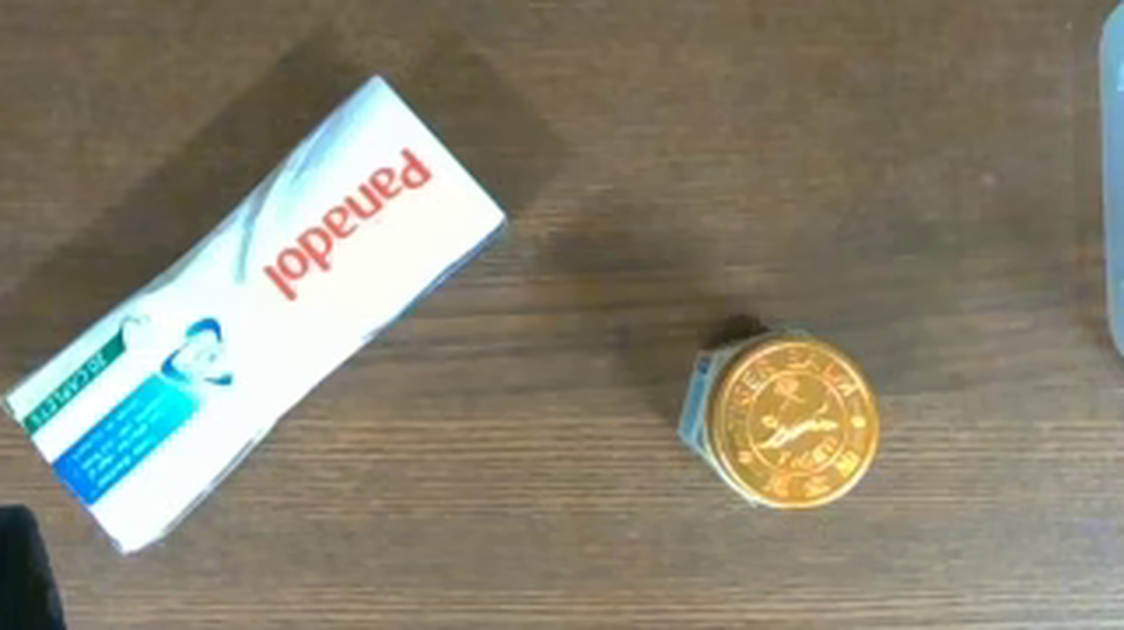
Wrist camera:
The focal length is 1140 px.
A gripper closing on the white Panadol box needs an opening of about 4.4 centimeters.
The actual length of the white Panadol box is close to 11.9 centimeters.
